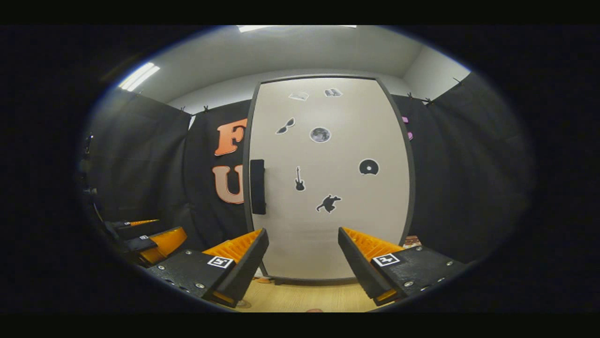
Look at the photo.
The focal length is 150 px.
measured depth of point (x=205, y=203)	652 millimeters
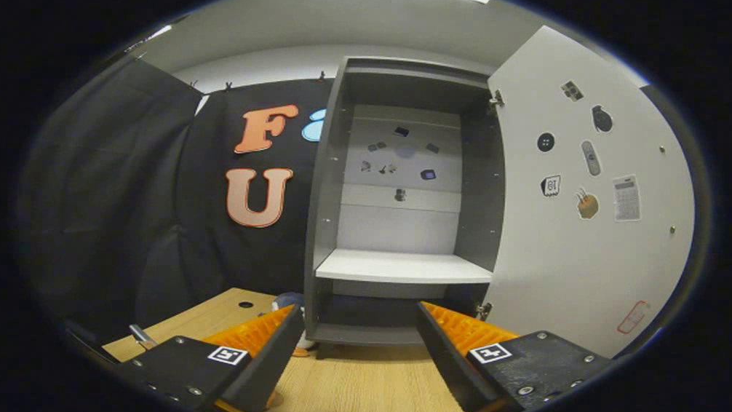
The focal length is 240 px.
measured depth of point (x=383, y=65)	207 millimeters
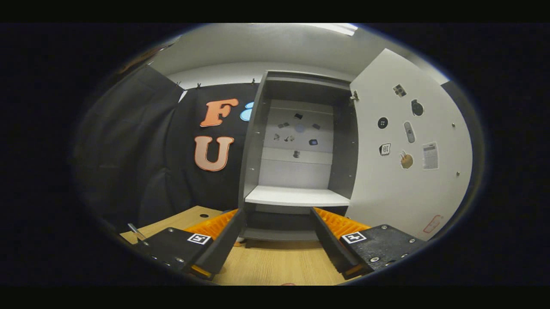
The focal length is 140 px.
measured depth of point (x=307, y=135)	312 millimeters
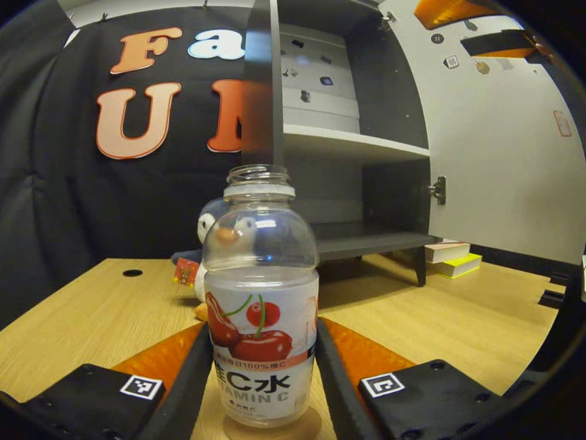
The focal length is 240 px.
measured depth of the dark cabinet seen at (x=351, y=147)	418 millimeters
